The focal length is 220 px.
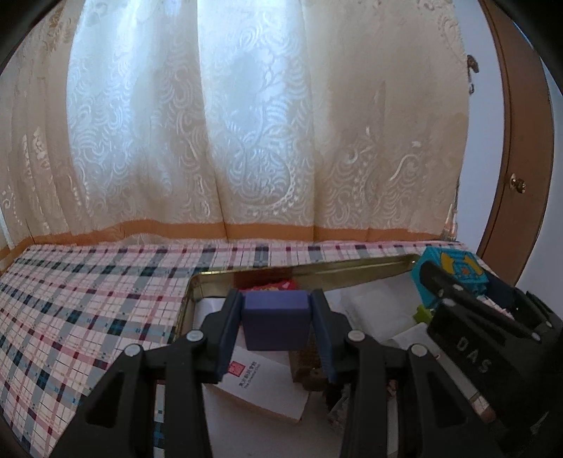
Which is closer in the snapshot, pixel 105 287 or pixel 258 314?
pixel 258 314

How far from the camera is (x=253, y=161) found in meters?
0.291

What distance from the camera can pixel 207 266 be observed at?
0.987 ft

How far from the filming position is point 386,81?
22.1 centimetres

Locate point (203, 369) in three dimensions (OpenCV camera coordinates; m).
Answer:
(-0.025, 0.044, 0.062)

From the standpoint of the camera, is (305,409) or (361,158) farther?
(361,158)

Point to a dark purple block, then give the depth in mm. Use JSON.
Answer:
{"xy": [276, 322], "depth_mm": 105}

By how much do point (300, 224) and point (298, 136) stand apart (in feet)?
0.467

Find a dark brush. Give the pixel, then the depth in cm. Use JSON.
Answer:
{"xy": [310, 363], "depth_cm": 13.1}

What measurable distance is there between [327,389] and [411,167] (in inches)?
13.47

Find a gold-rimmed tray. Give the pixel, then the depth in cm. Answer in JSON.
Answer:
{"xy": [302, 269], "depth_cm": 23.0}

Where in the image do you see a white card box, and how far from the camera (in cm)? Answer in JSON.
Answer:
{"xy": [260, 388], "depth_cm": 12.4}

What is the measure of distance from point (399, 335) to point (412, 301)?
0.101 meters

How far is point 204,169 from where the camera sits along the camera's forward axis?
29.2 cm

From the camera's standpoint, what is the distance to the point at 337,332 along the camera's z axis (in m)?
0.079

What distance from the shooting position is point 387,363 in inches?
2.44

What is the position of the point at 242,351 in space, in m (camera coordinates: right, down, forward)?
(-0.026, 0.086, 0.152)

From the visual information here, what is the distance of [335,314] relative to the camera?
0.298 feet

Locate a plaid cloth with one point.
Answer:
[88, 310]

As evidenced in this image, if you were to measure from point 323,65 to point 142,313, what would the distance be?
41.1 centimetres

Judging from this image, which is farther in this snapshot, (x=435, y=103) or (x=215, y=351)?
(x=435, y=103)

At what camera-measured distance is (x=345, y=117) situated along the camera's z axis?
266 mm
